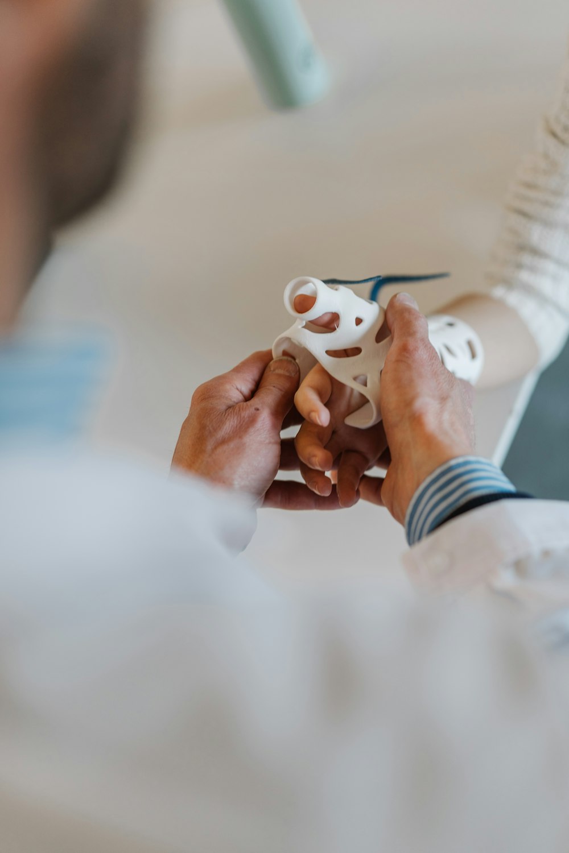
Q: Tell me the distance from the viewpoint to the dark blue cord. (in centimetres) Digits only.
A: 106.2
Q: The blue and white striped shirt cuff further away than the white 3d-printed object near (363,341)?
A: No.
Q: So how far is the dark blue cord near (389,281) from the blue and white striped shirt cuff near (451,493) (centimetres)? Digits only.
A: 37.1
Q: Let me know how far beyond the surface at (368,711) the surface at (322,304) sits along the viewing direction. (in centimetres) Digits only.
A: 23.9
